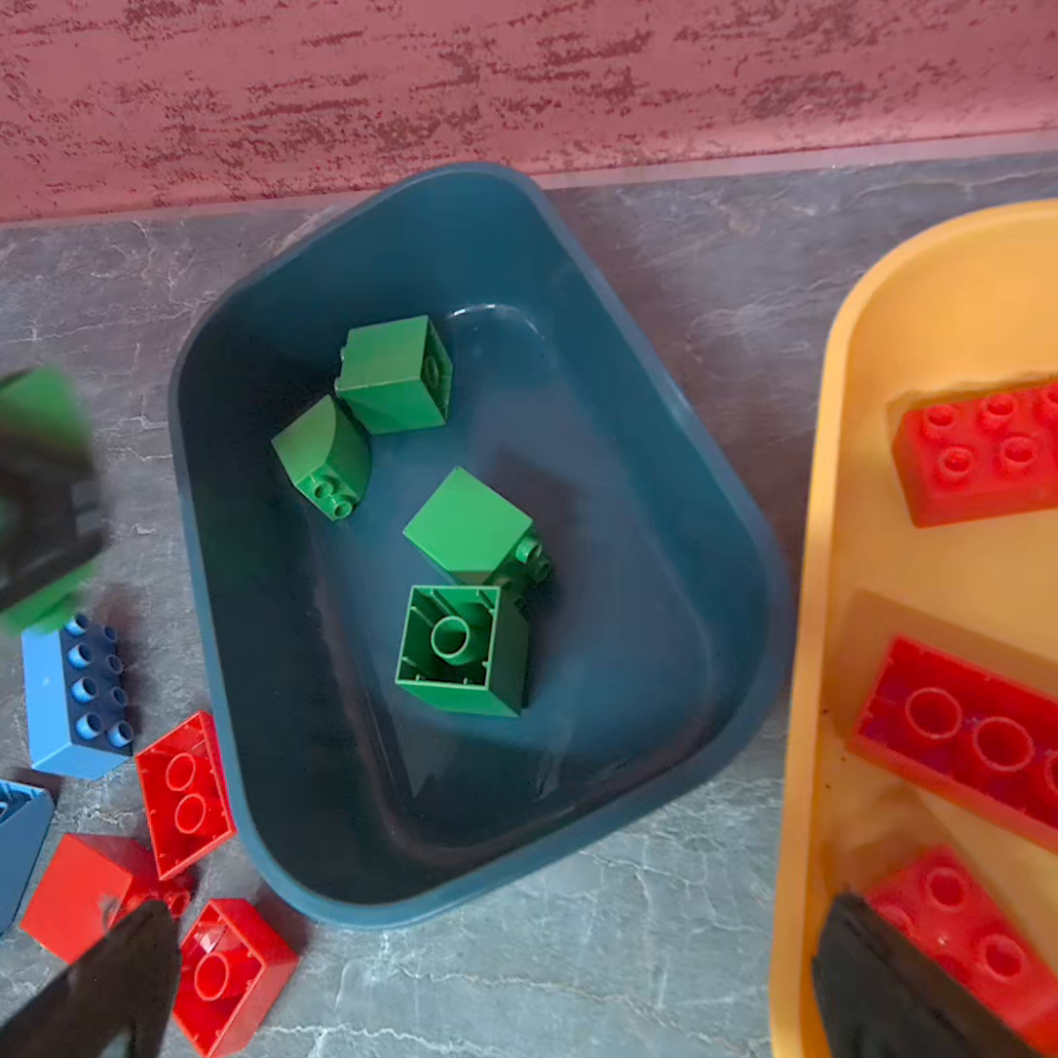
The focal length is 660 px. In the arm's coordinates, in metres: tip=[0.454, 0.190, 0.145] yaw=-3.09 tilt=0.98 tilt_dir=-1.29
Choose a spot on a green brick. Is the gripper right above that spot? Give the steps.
Green brick: at (396, 367)
Going straight down, the gripper lands at: (612, 934)
Gap right in the picture ≈ -0.065 m
Gap up in the picture ≈ 0.196 m
Picture right, in the arm's axes = (cos(yaw), sin(yaw)) = (cos(-3.09), sin(-3.09)) = (-0.999, -0.052)
Picture up, in the arm's axes = (-sin(yaw), cos(yaw)) = (0.052, -0.999)
Move = gap right * picture right + gap up * picture up = -0.065 * (-0.999, -0.052) + 0.196 * (0.052, -0.999) = (0.075, -0.192) m
Goal = tip + move = (0.454, 0.190) + (0.075, -0.192) = (0.529, -0.002) m
Distance to move = sqrt(0.075^2 + (-0.192)^2) = 0.206 m
Lined up (within 0.02 m)? 0.206 >= 0.02, so no
